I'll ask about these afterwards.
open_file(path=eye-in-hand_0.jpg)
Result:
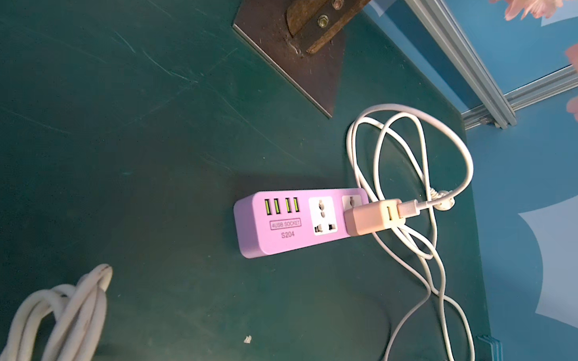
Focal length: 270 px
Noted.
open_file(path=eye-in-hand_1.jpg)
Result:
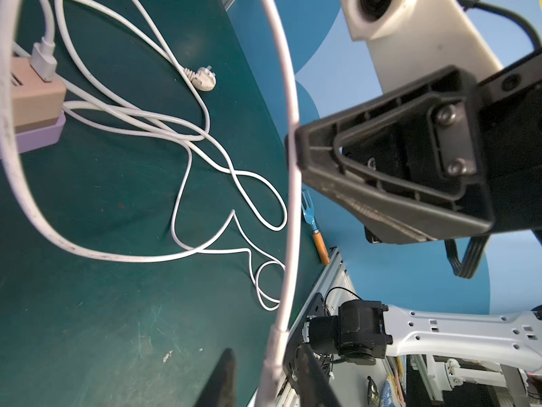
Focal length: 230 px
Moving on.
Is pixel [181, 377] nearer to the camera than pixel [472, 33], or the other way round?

pixel [472, 33]

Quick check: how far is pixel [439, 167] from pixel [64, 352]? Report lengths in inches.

10.9

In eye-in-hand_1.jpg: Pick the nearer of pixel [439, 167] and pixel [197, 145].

pixel [439, 167]

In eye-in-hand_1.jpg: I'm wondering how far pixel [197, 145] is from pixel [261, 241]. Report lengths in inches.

7.3

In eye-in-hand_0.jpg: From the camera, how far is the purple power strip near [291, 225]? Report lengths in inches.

8.8

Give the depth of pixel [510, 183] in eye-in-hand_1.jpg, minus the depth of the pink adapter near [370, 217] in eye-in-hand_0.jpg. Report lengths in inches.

-6.1

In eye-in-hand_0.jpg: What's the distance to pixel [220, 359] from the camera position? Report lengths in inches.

7.4

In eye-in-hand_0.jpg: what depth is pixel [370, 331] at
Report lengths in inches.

11.6

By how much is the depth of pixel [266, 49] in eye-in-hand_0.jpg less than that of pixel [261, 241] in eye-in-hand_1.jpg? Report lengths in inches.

4.5

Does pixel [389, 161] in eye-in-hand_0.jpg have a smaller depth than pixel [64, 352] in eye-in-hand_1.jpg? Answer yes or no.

No.

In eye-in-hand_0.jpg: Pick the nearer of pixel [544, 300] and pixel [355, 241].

pixel [355, 241]

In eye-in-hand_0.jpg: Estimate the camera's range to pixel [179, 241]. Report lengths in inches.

7.6

